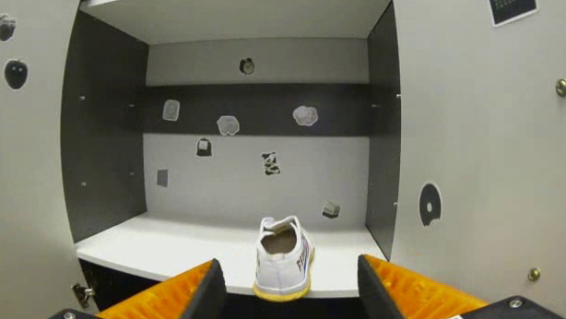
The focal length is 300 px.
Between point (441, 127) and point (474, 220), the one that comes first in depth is point (474, 220).
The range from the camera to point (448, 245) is 18.6 cm.
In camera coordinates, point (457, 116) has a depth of 17.9 cm.
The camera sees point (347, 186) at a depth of 59.4 cm.
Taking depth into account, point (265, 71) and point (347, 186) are 31.8 cm apart.
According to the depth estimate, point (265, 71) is 57.7 cm from the camera.
